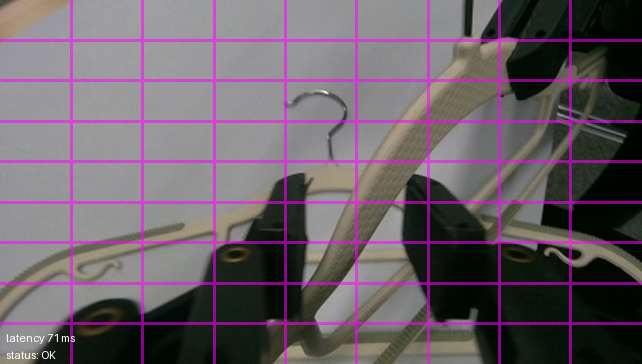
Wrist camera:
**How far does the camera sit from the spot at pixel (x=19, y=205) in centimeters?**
Roughly 22.8cm from the viewpoint.

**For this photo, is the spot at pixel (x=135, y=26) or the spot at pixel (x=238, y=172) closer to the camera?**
The nearer one is the spot at pixel (x=238, y=172).

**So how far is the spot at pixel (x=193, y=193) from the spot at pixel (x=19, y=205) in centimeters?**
12.0cm

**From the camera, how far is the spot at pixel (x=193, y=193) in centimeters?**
The spot at pixel (x=193, y=193) sits about 23.6cm away.

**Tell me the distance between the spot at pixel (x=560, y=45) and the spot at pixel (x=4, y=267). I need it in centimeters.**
Estimated: 30.6cm.

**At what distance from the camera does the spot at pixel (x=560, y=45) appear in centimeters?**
It's roughly 9.6cm from the lens.

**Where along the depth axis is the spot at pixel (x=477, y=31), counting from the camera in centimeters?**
Depth: 33.3cm.

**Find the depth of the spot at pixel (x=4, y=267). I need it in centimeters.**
I'd say 20.6cm.

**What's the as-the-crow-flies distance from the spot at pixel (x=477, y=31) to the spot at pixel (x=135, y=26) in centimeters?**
Close to 35.1cm.

